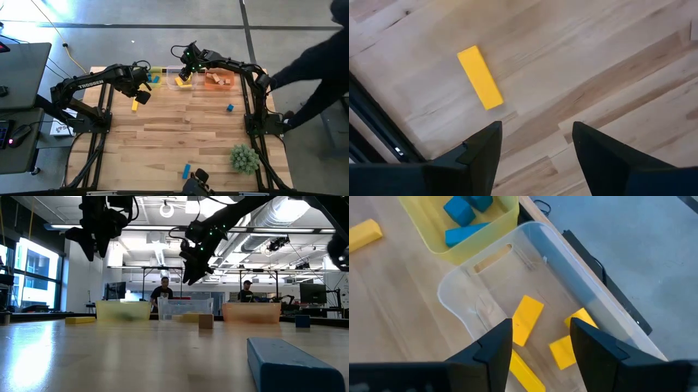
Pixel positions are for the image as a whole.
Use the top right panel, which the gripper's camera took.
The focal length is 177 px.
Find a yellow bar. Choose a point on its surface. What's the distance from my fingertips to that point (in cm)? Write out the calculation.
Where the fingertips would meet: at (540, 130), depth ≈ 11.0 cm
Yellow bar: at (480, 77), depth ≈ 24.9 cm
Ahead = object depth − fingertip depth = 24.9 − 11.0 = 13.9 cm
Right of the fingertips ≈ -7.3 cm
Down from the fingertips ≈ -5.0 cm
Total distance = √(ahead² + right² + down²) = √(13.9² + (-7.3)² + (-5.0)²) = 16.5 cm
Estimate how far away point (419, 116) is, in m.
0.268
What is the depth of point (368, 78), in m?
0.247
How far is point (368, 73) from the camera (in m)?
0.246
